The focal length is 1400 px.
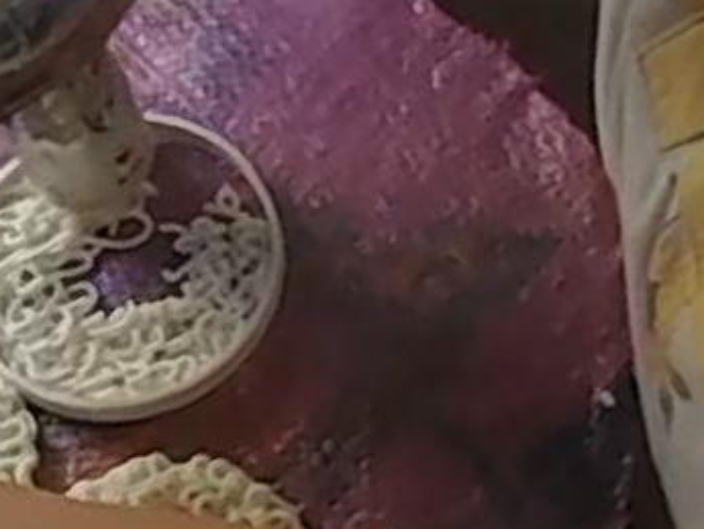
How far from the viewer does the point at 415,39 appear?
0.409 metres

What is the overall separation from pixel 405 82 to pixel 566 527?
14.0 cm

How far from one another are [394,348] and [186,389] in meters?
0.054

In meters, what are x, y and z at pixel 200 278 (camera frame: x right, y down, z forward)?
(-0.040, 0.004, 0.378)

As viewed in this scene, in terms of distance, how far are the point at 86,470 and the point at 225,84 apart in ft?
0.395

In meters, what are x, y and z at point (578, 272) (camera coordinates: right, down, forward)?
(0.058, 0.002, 0.360)

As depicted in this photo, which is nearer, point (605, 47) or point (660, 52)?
point (660, 52)

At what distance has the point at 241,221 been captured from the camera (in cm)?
38.5

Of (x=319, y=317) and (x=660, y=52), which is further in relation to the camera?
(x=319, y=317)

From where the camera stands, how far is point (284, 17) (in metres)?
0.416

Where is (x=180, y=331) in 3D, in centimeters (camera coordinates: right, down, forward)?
(-4.5, 1.8, 37.1)

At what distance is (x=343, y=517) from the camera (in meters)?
0.343

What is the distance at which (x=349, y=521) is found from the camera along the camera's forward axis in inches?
13.46

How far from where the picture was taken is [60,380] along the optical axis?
1.193 ft

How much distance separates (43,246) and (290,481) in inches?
3.76

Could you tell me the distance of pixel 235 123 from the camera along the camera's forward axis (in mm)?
405

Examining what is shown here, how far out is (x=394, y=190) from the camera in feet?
1.269

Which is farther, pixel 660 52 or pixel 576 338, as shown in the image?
pixel 576 338

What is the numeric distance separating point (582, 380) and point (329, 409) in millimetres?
64

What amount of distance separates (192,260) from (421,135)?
73mm

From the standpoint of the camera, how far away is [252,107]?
0.406 metres
